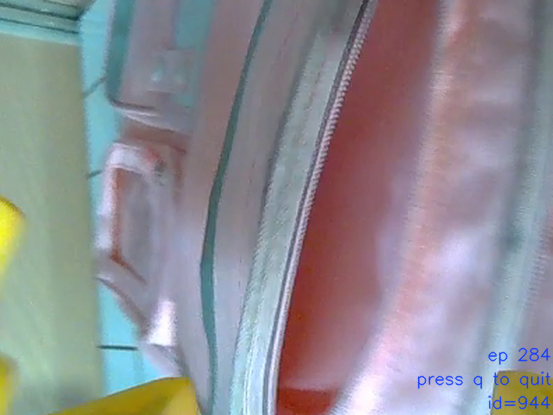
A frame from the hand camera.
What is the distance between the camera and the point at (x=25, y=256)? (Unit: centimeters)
Around 70.6 cm.
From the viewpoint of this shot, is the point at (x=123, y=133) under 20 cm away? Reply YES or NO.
NO.
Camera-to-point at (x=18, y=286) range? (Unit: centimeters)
Around 69.8 cm.
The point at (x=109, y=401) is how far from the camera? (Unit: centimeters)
Around 8.5 cm.
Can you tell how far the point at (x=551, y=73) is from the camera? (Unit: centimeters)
Around 15.2 cm.
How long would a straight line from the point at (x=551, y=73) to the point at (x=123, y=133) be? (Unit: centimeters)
Around 30.4 cm.
